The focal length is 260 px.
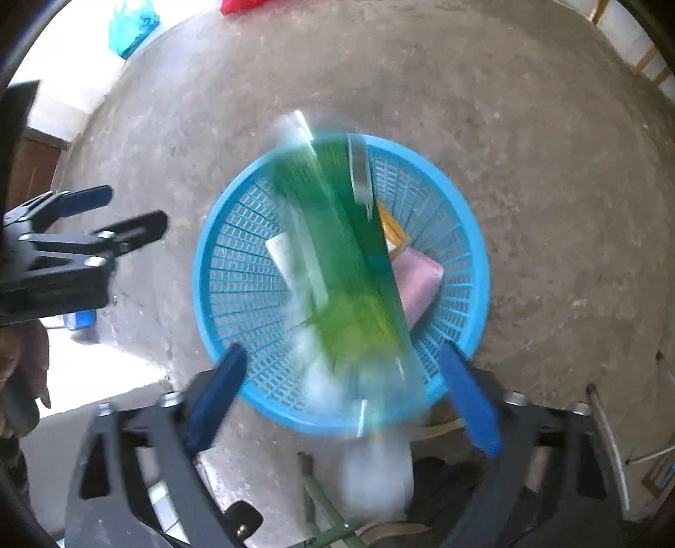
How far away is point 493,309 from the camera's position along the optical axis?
35.5 centimetres

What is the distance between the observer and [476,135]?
38.1cm

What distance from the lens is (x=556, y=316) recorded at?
332 mm

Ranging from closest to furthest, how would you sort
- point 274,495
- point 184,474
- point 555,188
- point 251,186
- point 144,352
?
point 184,474, point 251,186, point 555,188, point 274,495, point 144,352

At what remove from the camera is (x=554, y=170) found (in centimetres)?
34.5

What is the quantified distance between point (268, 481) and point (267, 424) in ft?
0.542

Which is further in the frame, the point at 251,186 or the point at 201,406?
the point at 251,186

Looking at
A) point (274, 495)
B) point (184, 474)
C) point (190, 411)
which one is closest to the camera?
point (184, 474)

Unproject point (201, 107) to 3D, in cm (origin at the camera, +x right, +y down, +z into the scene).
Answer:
(-35.9, -44.3, 49.4)

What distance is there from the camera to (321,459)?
40.1 cm

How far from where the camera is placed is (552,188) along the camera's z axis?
343 millimetres

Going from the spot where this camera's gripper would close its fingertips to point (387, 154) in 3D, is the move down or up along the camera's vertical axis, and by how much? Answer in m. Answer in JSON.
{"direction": "up", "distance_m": 0.135}

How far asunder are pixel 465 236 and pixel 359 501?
0.518 metres

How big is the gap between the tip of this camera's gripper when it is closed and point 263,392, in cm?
13.8

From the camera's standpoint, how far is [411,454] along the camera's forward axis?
1.030ft

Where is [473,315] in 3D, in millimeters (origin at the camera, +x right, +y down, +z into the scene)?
(96, 26, 173)

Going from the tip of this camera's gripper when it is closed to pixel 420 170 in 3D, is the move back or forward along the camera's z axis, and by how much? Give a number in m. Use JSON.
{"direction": "forward", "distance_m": 0.052}

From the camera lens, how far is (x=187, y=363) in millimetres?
468

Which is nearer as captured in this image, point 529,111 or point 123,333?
point 529,111

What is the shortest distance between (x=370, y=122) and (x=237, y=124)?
0.947 ft

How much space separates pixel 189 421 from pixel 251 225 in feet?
0.711

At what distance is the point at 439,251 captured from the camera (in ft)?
0.818

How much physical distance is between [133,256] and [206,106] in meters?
0.427

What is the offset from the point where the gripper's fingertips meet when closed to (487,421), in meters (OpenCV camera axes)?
(0.046, 0.009, -0.064)

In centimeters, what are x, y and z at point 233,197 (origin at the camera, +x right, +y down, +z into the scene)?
(-9.9, -7.5, 21.8)

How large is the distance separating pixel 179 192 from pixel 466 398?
629 mm

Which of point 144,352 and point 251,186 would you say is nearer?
point 251,186
